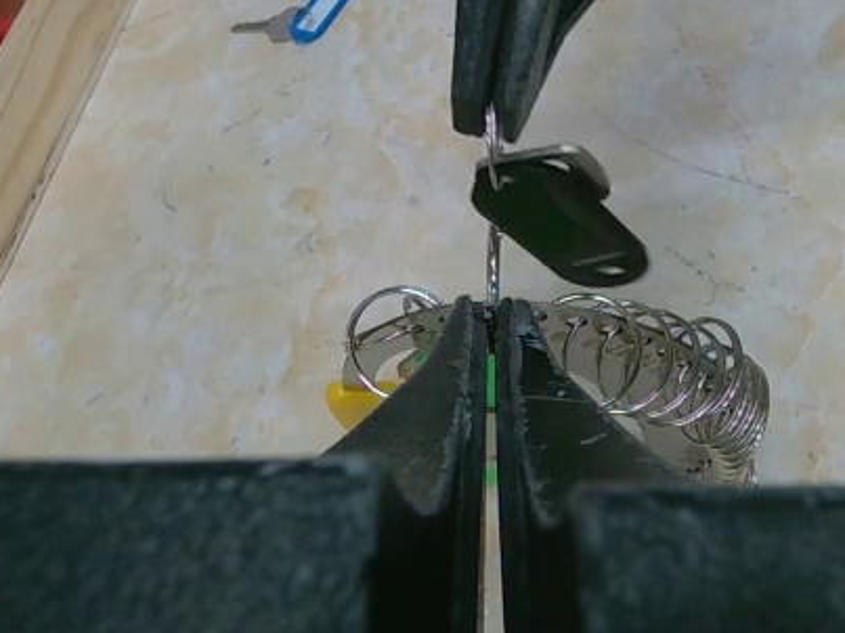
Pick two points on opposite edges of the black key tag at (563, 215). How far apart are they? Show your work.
Physical size ≈ 2.1 cm
Endpoints: (533, 256), (600, 168)
Apparent size = √((600 - 533)² + (256 - 168)²) = 111 px
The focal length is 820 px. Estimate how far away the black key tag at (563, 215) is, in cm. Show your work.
Depth = focal length × physical size / apparent size = 820 × 2.1 / 111 = 15.5 cm
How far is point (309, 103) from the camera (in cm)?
41.2
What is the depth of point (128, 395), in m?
0.354
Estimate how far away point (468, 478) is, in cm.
7.5
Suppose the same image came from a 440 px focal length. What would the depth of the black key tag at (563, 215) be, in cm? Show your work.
Depth = focal length × physical size / apparent size = 440 × 2.1 / 111 = 8.3 cm
